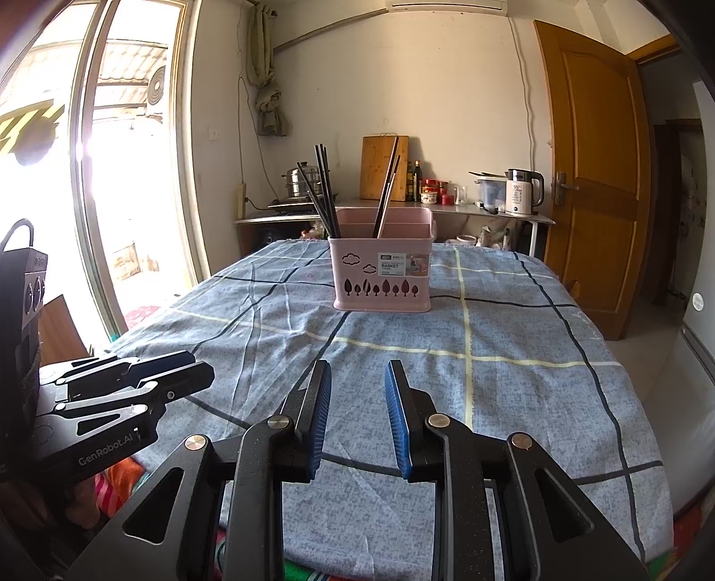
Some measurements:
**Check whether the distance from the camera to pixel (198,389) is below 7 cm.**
no

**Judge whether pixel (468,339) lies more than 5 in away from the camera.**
yes

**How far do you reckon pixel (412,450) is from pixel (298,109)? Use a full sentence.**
The actual distance between pixel (412,450) and pixel (298,109) is close to 214.9 cm.

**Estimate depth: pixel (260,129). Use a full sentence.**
Looking through the camera, pixel (260,129) is about 160.0 cm away.

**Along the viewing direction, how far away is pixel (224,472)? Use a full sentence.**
Along the camera's viewing axis, pixel (224,472) is 6.3 cm out.

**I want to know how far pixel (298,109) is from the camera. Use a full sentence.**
From where the picture was taken, pixel (298,109) is about 161.6 cm away.

